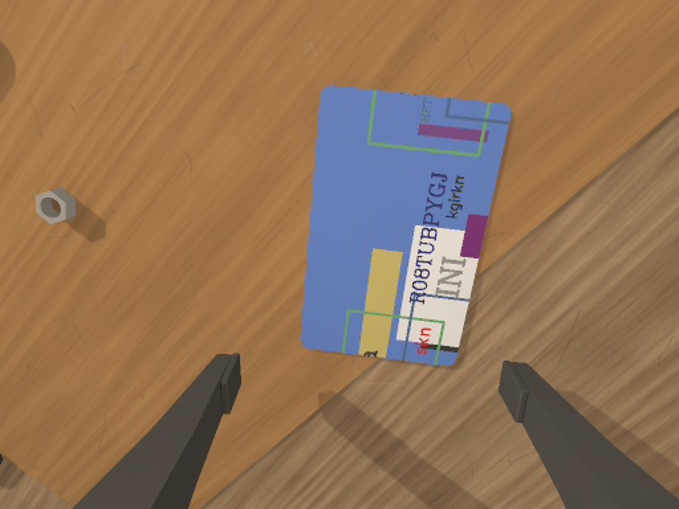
[request] Camera-to-nut near <48, 208> range? Answer in a sentence.
[reply] From the lens, the nut near <48, 208> is about 13.6 centimeters away.
[request] Depth reading at the card near <398, 220>? Answer in a sentence.
[reply] The camera is separated from the card near <398, 220> by 13.0 centimeters.
[request] Is the point at <547, 51> or the point at <162, 280> the nearer one? Answer in a sentence.
[reply] Comparing the point at <547, 51> with the point at <162, 280>, the nearer to the camera is the point at <547, 51>.
[request] Which has the larger distance to the camera, the point at <212, 229> or the point at <368, 25>? Answer in a sentence.
[reply] In this photo, of the point at <212, 229> and the point at <368, 25>, the more distant one is the point at <212, 229>.
